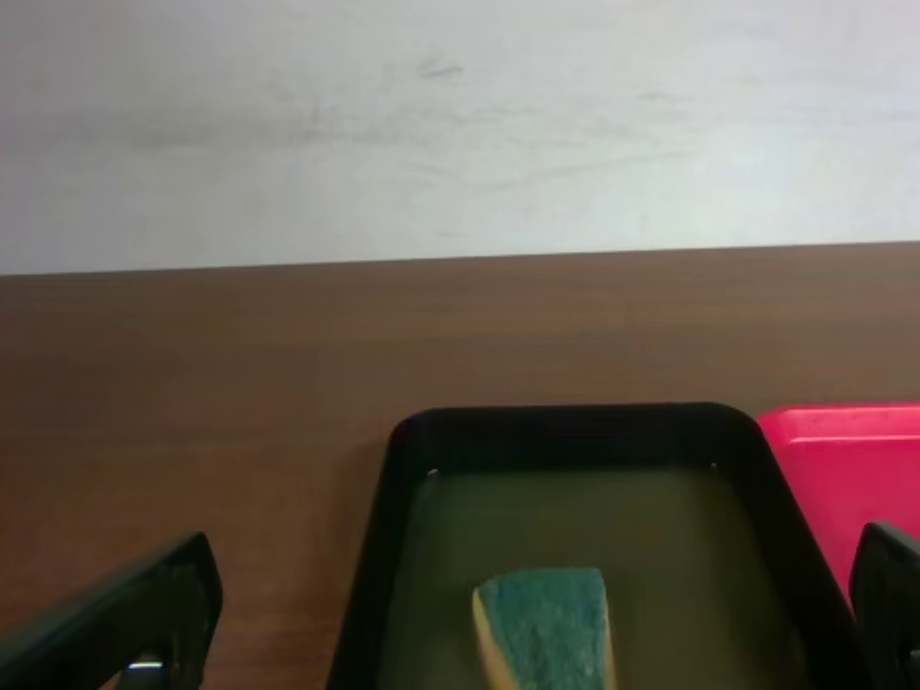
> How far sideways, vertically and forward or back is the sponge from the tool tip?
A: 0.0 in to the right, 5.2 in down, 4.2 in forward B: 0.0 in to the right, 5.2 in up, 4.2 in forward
A: 0.0 in to the right, 5.2 in down, 4.2 in forward
